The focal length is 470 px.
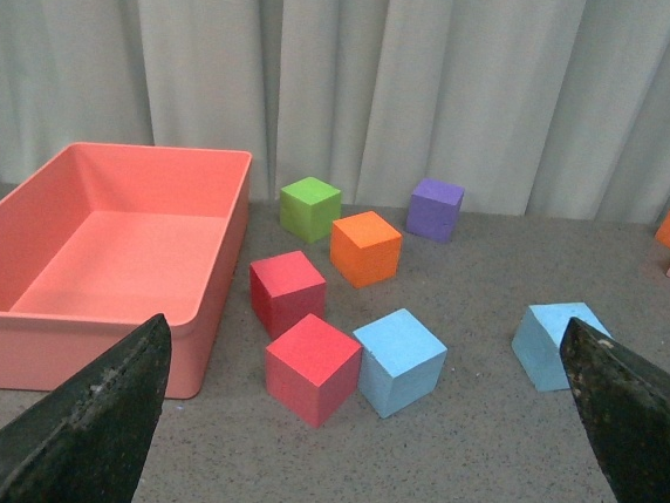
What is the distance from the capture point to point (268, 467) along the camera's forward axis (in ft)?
1.21

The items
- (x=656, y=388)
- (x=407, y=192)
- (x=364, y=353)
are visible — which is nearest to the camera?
(x=656, y=388)

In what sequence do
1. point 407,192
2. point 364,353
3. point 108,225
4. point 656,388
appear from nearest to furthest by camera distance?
1. point 656,388
2. point 364,353
3. point 108,225
4. point 407,192

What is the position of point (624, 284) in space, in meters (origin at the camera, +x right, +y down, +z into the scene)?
(0.375, 0.042, 0.614)

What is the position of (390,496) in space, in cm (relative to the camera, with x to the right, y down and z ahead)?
(4.2, 18.8, 36.0)

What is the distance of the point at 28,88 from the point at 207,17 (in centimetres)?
29.7

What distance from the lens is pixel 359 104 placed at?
67.6cm

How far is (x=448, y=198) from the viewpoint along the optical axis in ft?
2.10

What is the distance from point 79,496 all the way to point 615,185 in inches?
32.39

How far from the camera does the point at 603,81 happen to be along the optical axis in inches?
24.85

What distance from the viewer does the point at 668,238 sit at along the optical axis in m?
0.69

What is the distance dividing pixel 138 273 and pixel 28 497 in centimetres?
53.8

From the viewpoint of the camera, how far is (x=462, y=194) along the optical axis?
653mm

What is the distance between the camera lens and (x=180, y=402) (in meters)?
0.41

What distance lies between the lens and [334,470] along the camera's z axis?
373mm

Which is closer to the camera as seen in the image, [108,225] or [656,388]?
[656,388]

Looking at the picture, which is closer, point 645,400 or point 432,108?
point 645,400

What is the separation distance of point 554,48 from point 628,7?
9.4 cm

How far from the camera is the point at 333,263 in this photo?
1.962 feet

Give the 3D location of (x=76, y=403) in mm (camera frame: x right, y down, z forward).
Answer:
(-39, 23, 70)

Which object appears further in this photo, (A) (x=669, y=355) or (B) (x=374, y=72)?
(B) (x=374, y=72)

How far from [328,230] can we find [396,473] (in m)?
0.35

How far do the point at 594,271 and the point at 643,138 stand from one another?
0.728 feet
